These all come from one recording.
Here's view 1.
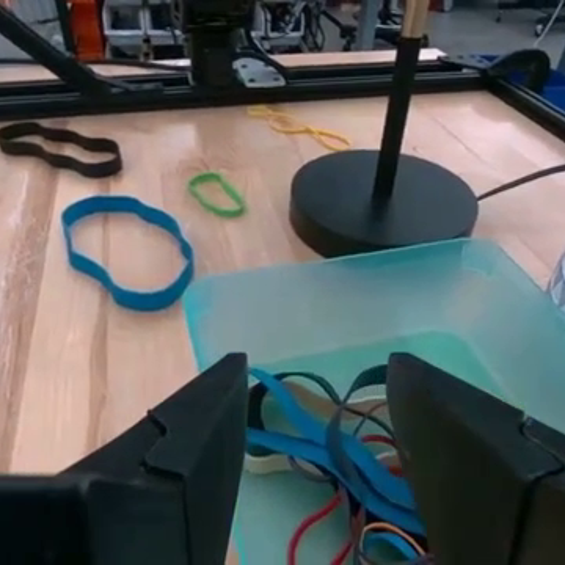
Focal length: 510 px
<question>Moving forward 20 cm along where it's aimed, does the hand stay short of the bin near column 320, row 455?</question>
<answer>no</answer>
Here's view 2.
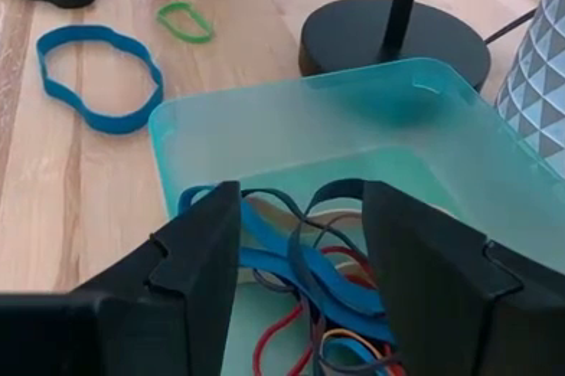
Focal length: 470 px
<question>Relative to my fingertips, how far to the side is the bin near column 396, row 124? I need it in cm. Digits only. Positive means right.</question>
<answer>9.0</answer>
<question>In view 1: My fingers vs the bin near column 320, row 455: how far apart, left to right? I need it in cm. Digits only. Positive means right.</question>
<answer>1.4</answer>
